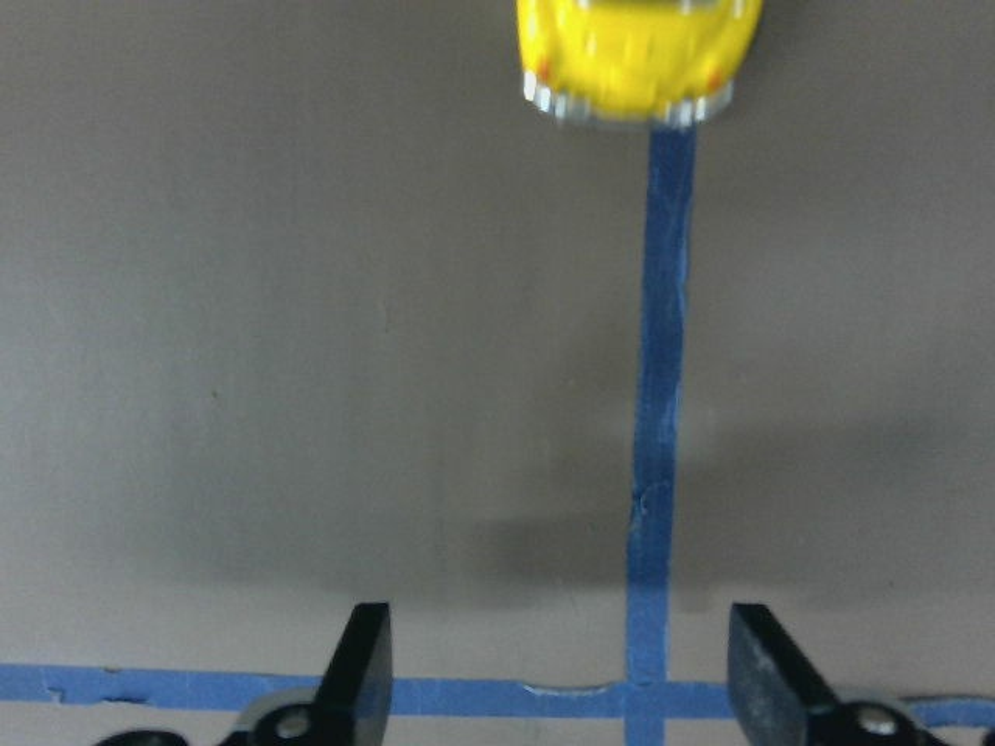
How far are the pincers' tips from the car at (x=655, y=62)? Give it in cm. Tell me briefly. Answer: The straight-line distance between the gripper tips and the car at (x=655, y=62) is 12.2 cm.
